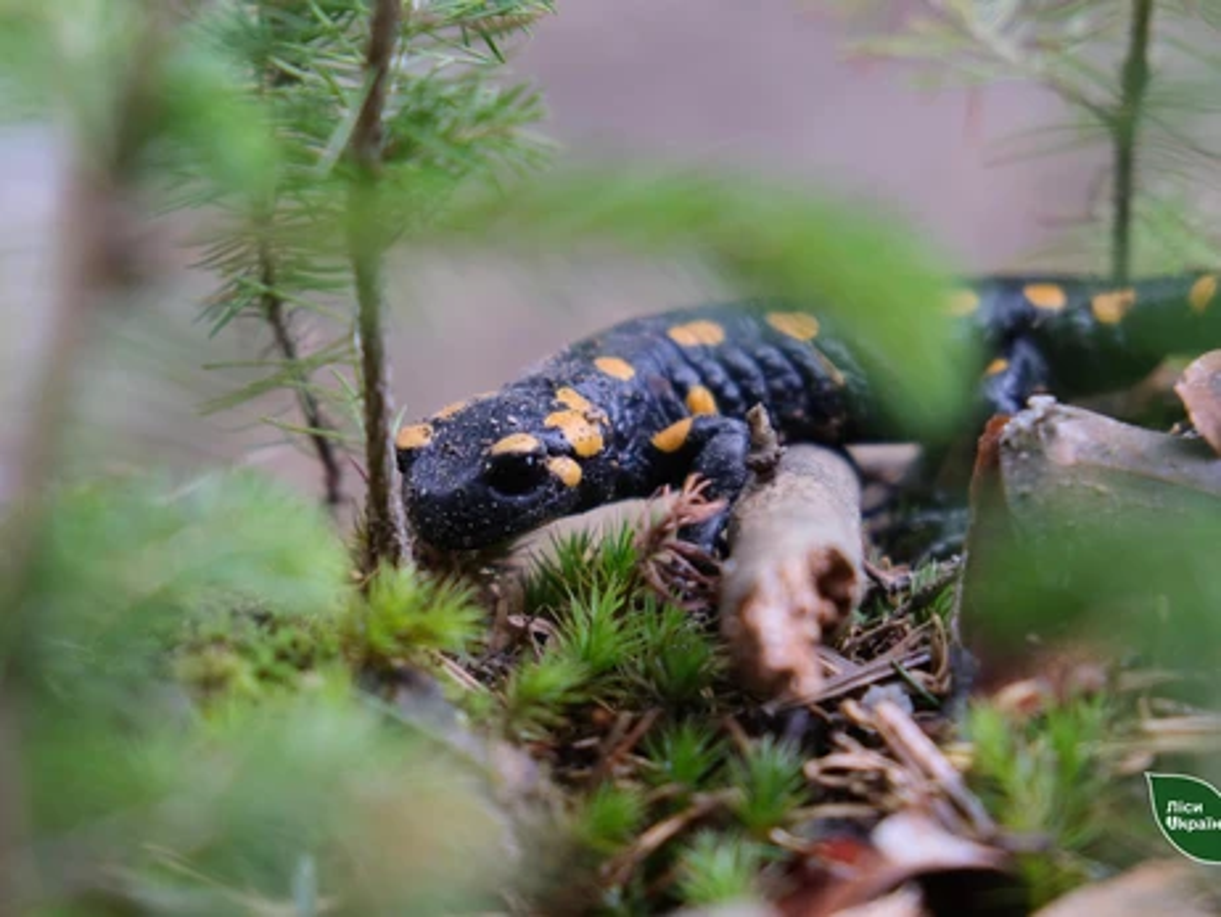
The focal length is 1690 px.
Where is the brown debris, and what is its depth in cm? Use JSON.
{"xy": [791, 566], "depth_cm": 18.1}
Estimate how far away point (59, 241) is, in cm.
13.6
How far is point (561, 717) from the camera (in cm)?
18.5
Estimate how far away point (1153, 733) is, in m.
0.176
